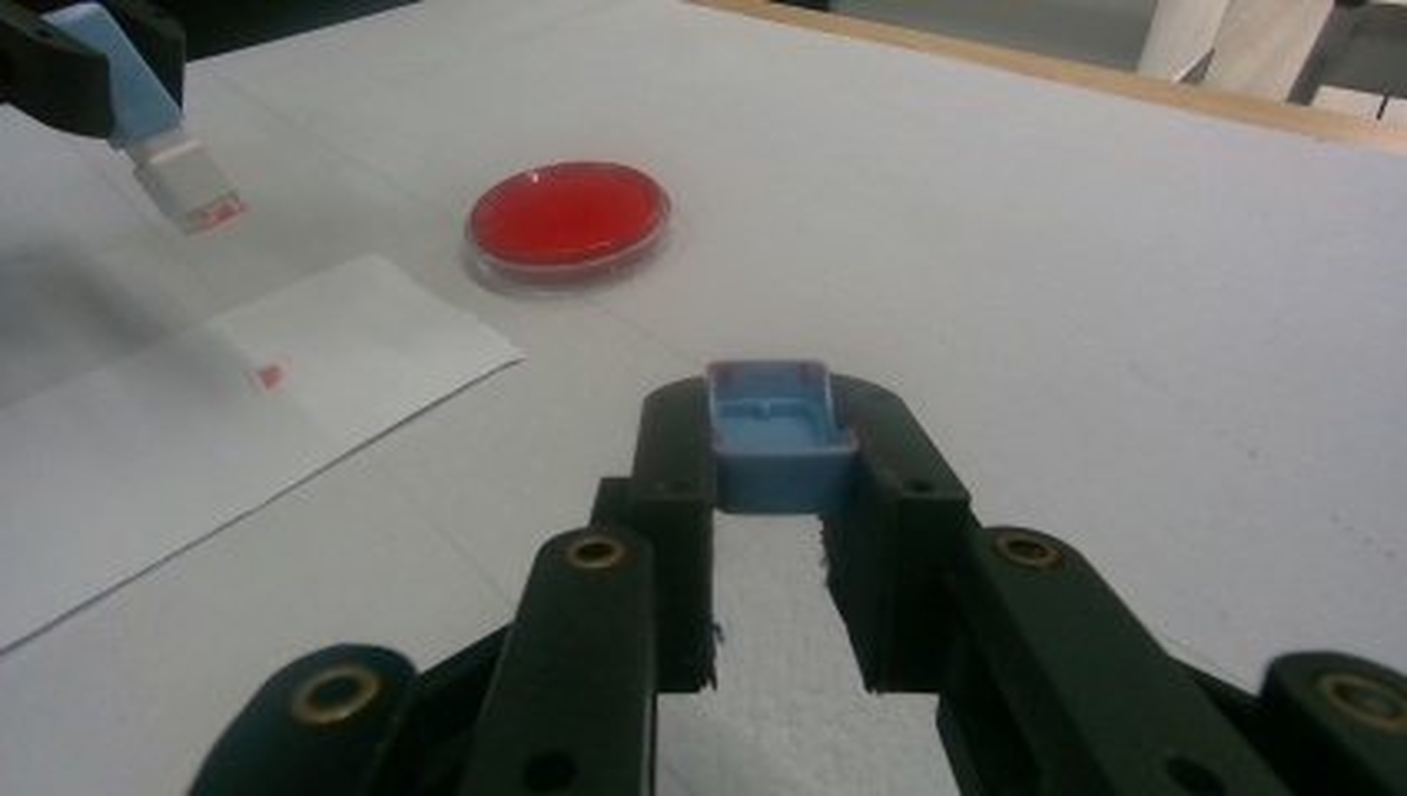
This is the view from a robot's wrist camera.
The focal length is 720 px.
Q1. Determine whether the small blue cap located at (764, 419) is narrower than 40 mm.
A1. yes

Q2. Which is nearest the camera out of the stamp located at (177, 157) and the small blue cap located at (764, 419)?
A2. the small blue cap

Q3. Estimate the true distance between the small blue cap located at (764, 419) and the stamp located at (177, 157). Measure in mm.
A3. 186 mm

